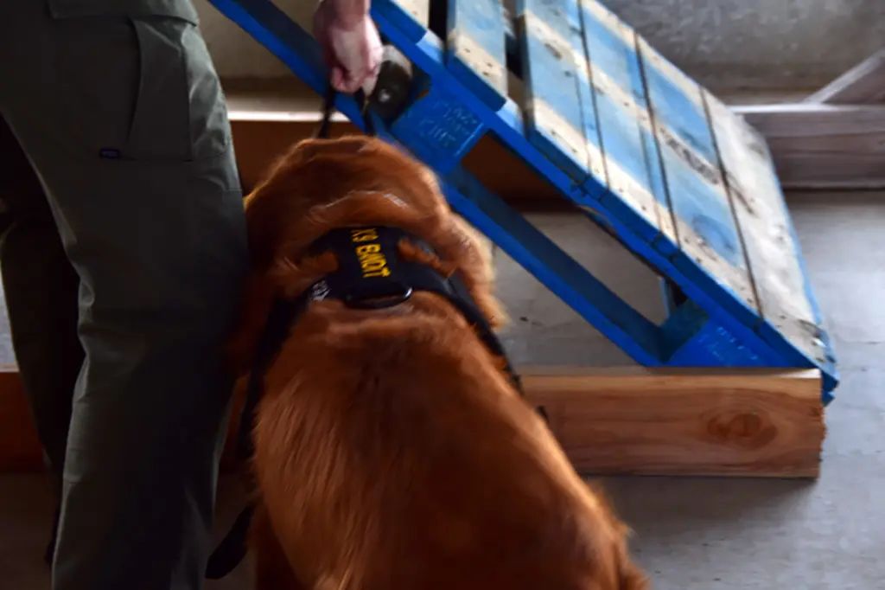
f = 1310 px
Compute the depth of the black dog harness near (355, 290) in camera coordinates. 1.60 meters.
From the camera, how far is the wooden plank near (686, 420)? 2.05 meters.
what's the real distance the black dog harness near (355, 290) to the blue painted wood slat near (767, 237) 0.96 meters.
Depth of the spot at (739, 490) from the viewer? 2.07 meters.
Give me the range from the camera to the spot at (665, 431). 2.06 meters.
